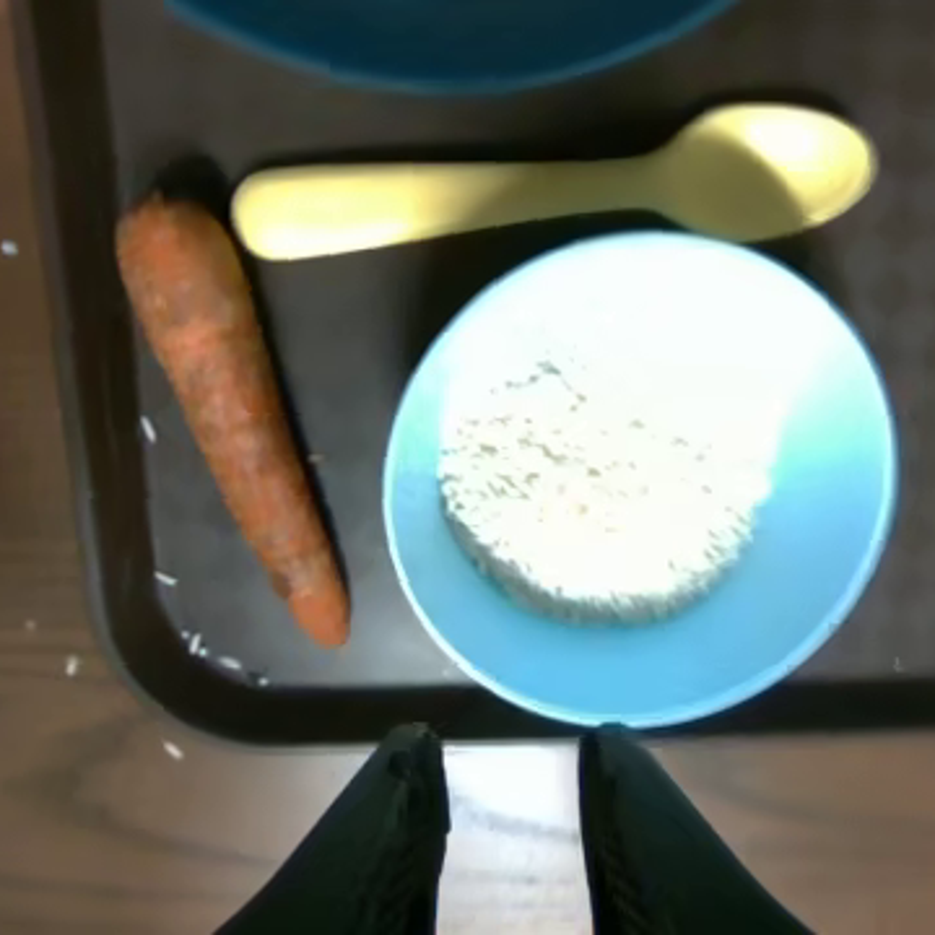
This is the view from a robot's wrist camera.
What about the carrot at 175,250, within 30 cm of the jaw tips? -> Yes.
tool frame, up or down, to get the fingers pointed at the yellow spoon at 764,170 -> Up.
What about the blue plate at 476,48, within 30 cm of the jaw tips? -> Yes.
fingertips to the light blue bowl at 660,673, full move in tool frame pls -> 4.3 cm right, then 7.5 cm down, then 10.6 cm forward.
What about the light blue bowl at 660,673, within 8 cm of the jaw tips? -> No.
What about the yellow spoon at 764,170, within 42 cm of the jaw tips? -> Yes.
